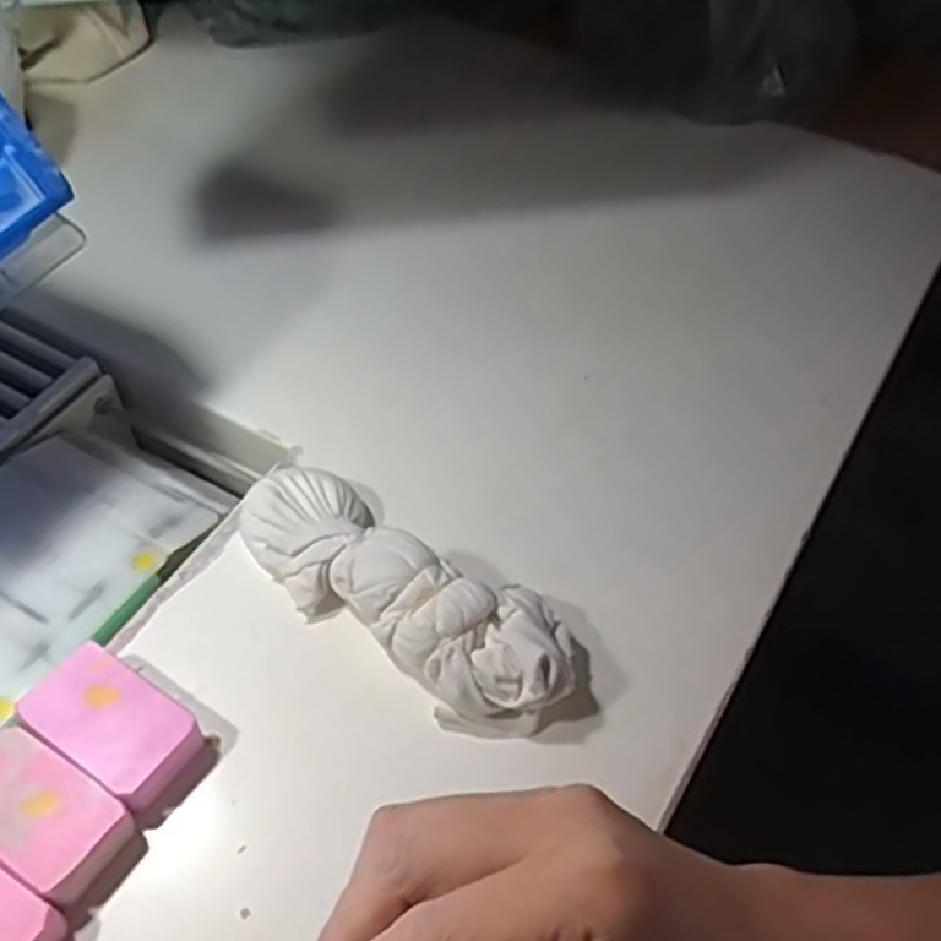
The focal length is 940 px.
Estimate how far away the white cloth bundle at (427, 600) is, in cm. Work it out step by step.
Edge pixels: (261, 479), (557, 707)
Actual size ~ 17.5 cm
Size in pixels = sqrt((557 - 261)**2 + (707 - 479)**2) = 374 px
Depth = focal length * actual size / size in pixels = 940 * 17.5 / 374 = 44.0 cm
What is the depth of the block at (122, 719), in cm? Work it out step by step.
Edge pixels: (50, 672), (180, 775)
Actual size ~ 7.3 cm
Size in pixels = sqrt((180 - 50)**2 + (775 - 672)**2) = 166 px
Depth = focal length * actual size / size in pixels = 940 * 7.3 / 166 = 41.3 cm
